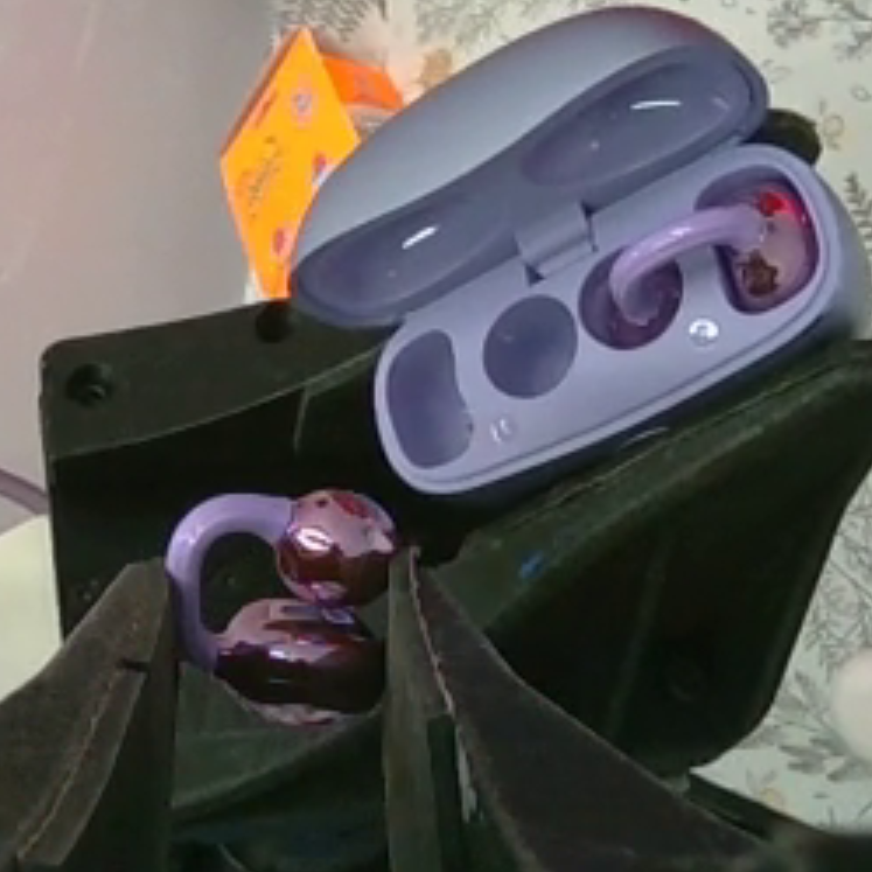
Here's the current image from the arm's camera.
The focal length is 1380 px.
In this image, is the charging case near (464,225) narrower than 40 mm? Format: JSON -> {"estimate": false}
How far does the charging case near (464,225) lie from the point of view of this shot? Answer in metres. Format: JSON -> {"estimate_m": 0.171}
